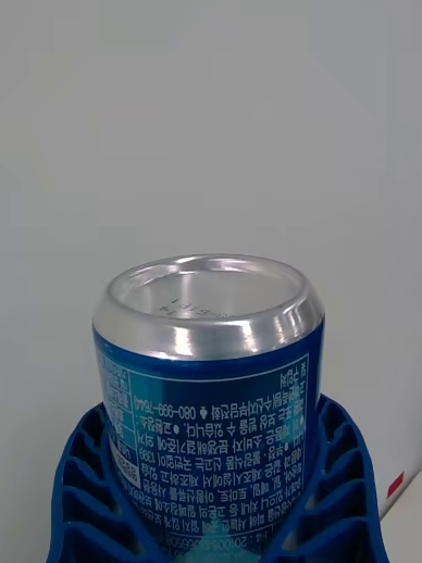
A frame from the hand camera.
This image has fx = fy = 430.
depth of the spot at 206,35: 9 in
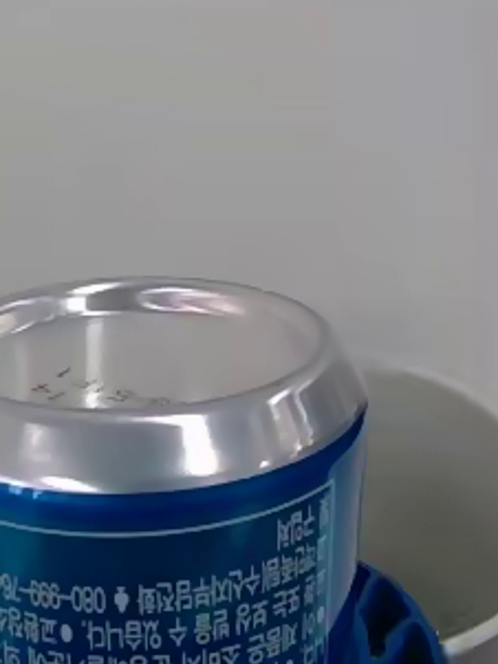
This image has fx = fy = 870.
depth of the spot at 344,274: 21 in
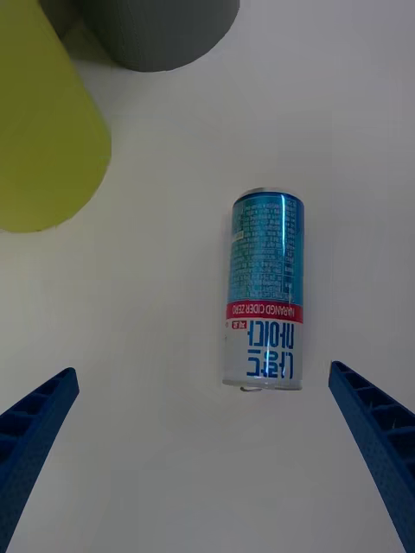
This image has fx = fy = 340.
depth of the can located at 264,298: 8 in
